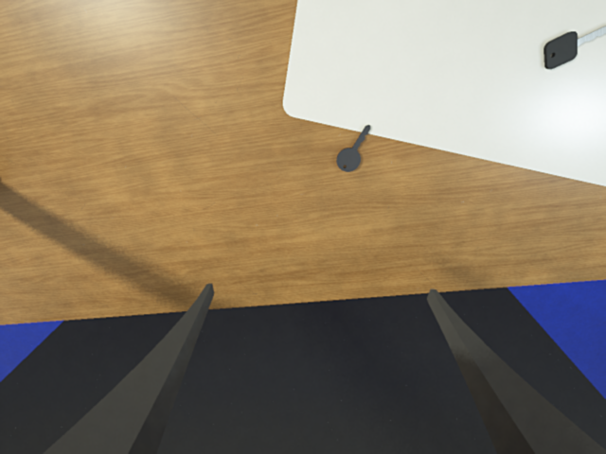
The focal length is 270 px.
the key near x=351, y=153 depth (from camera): 29.4 centimetres.
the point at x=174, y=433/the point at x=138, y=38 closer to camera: The point at x=138, y=38.
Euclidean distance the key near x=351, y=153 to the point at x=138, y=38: 23.5 centimetres.
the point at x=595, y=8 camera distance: 22.6 centimetres.
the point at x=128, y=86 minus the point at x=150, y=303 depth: -15.7 centimetres.
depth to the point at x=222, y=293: 41.4 centimetres.
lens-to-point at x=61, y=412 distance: 55.2 centimetres.
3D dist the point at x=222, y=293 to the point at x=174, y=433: 30.0 centimetres.
